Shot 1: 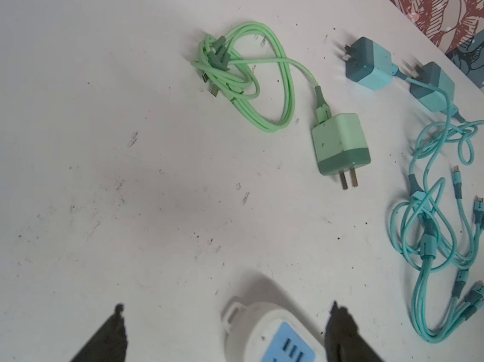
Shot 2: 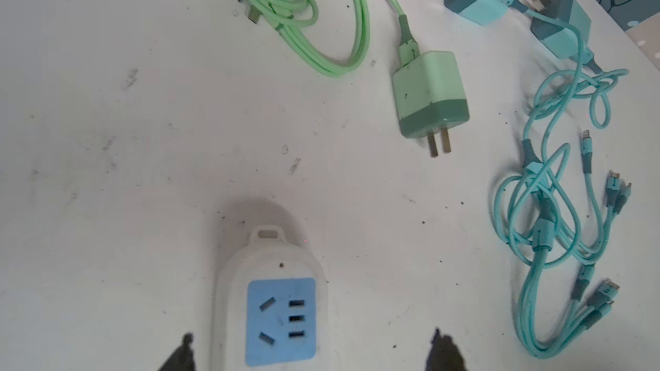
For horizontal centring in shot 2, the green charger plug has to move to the left.
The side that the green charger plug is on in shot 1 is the right.
